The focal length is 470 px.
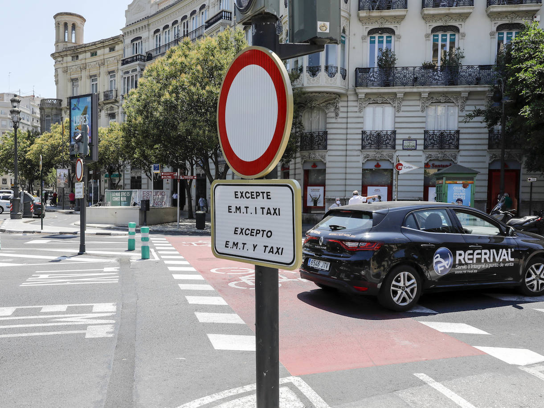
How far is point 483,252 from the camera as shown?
23.8 ft

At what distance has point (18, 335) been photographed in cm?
567

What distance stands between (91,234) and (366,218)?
53.9 feet

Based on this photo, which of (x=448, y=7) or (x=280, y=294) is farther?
(x=448, y=7)

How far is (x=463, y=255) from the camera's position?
23.3 ft

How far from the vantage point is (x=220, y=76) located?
24.6 m

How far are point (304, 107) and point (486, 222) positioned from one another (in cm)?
2035

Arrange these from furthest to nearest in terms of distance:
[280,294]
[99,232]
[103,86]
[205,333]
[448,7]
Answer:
[103,86], [448,7], [99,232], [280,294], [205,333]

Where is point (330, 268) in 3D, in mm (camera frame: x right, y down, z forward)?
(860, 947, 6819)

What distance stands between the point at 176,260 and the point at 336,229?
20.2ft

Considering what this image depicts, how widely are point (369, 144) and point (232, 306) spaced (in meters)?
20.8

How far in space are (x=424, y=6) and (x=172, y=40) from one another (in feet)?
80.2

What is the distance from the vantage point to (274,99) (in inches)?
81.7

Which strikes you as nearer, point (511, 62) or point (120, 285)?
point (120, 285)

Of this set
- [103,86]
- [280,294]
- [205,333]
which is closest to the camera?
[205,333]

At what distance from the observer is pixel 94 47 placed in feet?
169

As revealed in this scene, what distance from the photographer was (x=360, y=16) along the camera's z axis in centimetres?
2625

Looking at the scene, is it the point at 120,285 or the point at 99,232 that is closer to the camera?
the point at 120,285

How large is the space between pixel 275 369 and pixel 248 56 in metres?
1.52

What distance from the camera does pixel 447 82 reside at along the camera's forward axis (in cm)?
2580

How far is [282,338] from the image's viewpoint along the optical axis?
5499 millimetres

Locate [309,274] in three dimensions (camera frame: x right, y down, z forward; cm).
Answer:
(59, 110, 722)

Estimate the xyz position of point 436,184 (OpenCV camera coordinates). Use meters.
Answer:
(7.65, -0.92, 21.36)
